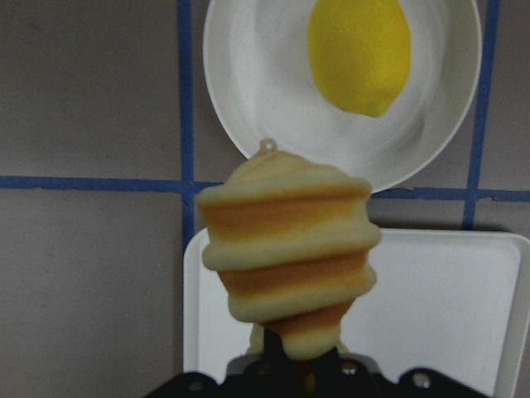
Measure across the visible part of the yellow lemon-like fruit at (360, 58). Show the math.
Actual size ≈ 6.4 cm
Edges: (309, 58), (410, 58)
Apparent size = 410 − 309 = 101 px
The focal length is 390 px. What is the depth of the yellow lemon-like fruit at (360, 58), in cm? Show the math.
Distance from the camera = focal length × actual size / apparent size = 390 × 6.4 / 101 = 24.7 cm
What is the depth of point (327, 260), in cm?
12.7
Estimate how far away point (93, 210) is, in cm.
31.0
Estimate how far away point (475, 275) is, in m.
0.343
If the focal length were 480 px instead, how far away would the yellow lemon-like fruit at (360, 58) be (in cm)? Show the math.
Distance from the camera = focal length × actual size / apparent size = 480 × 6.4 / 101 = 30.4 cm
